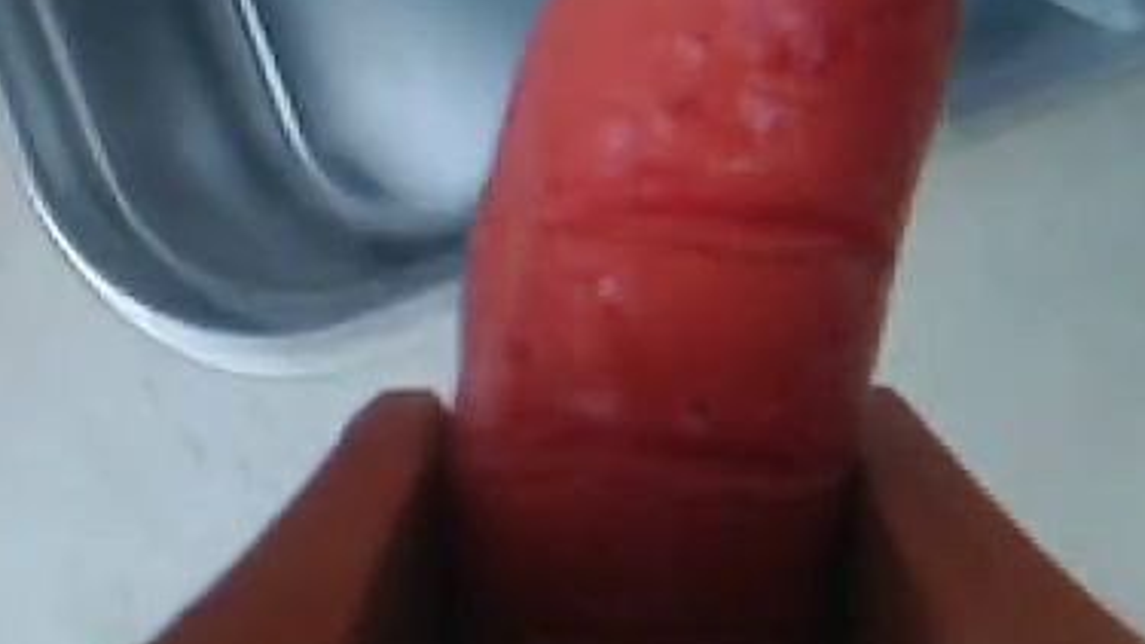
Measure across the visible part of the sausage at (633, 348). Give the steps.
Real span ~ 2.7 cm
Edge pixels: (464, 320), (864, 388)
Span in pixels = sqrt((864 - 464)**2 + (388 - 320)**2) = 406 px
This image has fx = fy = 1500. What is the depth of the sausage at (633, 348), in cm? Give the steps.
Depth = focal length * real span / span in pixels = 1500 * 2.7 / 406 = 10.0 cm
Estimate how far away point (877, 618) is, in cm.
8.9
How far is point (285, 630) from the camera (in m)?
0.080
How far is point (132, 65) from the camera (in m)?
0.232
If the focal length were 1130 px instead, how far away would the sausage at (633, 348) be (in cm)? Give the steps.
Depth = focal length * real span / span in pixels = 1130 * 2.7 / 406 = 7.5 cm
